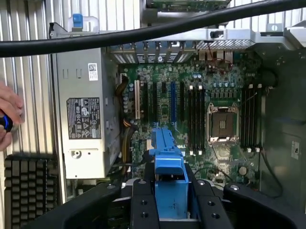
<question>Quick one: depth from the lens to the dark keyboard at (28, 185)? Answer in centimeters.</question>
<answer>44.2 cm</answer>
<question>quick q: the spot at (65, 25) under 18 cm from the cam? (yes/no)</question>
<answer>no</answer>
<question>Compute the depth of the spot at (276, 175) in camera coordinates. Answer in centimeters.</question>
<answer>39.2 cm</answer>
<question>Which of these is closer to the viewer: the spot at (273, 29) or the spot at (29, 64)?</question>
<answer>the spot at (273, 29)</answer>
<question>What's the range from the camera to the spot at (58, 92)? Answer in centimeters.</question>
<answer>28.3 cm</answer>
